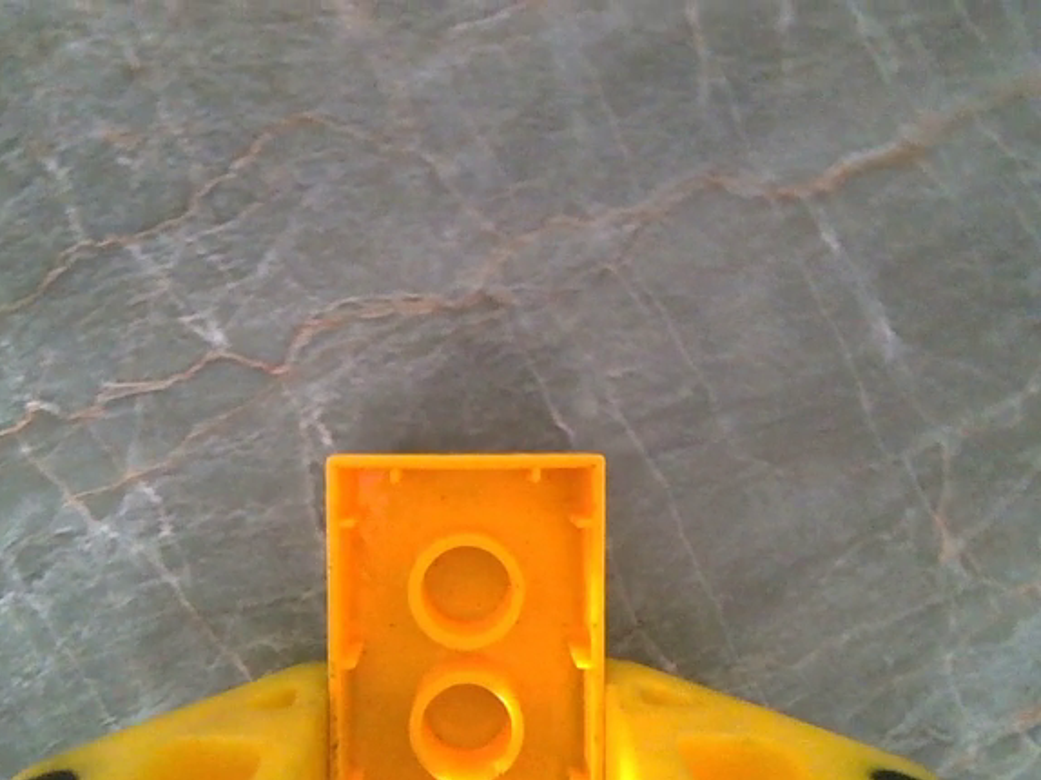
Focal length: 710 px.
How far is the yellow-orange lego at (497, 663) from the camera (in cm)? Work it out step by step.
Physical span ≈ 3.2 cm
Edges: (329, 663), (603, 663)
Span in the image = 603 - 329 = 274 px
Depth = focal length × physical span / span in the image = 710 × 3.2 / 274 = 8.3 cm
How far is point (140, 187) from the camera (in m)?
0.09
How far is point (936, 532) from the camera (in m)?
0.09
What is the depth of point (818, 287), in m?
0.09
